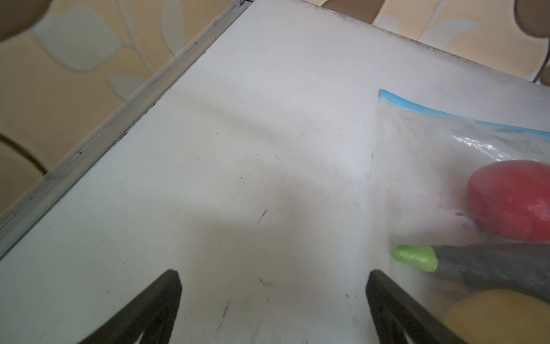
**Question:** Which is at less depth: pixel column 293, row 22 or pixel column 53, row 35?
**Answer:** pixel column 53, row 35

**Question:** Tell me whether pixel column 330, row 123 is closer to the camera than pixel column 237, row 163. Write 1 for yes and 0 for no.
**Answer:** 0

**Question:** Pixel column 458, row 175 vs pixel column 466, row 256, which is nearer the lens?
**Answer:** pixel column 466, row 256

**Question:** depth from camera for pixel column 135, row 201
**Answer:** 15.3 centimetres

**Question:** What is the distance between pixel column 466, row 256 and pixel column 330, row 123, measured point to point?
**Answer:** 15.0 centimetres

**Question:** How far is pixel column 237, row 163 to pixel column 53, row 35?
**Answer:** 18.6 centimetres

